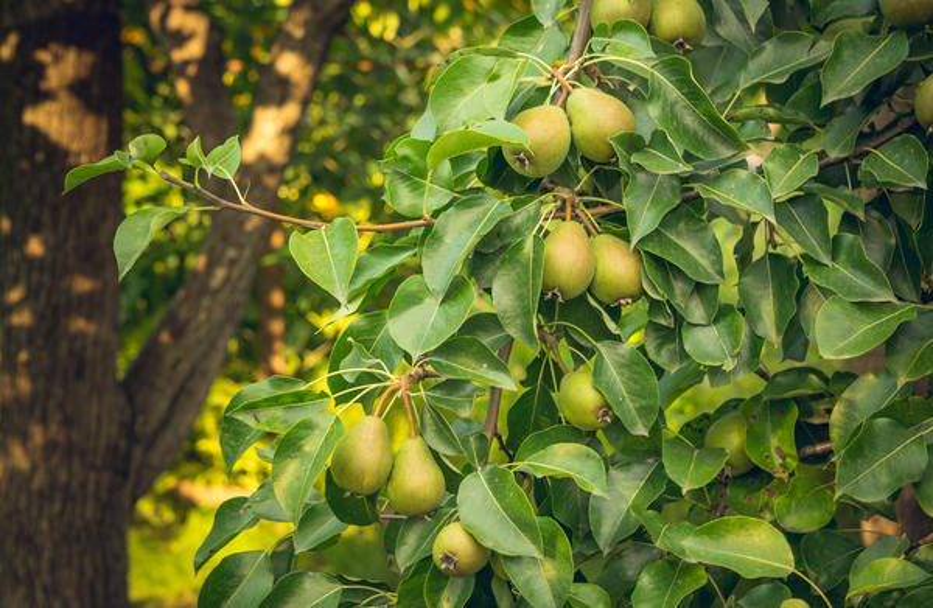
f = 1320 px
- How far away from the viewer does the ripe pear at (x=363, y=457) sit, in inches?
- The range from the camera to the ripe pear at (x=363, y=457) is 39.4 in.
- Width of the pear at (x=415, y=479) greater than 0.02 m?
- yes
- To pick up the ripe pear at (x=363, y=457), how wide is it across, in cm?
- In reality, the ripe pear at (x=363, y=457) is 4.4 cm wide.
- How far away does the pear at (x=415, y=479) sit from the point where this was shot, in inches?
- The pear at (x=415, y=479) lies at roughly 39.7 in from the camera.
